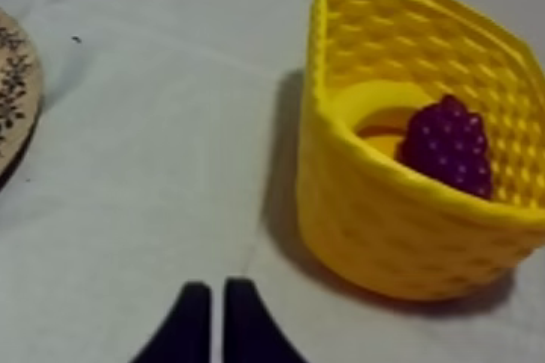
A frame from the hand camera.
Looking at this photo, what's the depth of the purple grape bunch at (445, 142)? 36.9 cm.
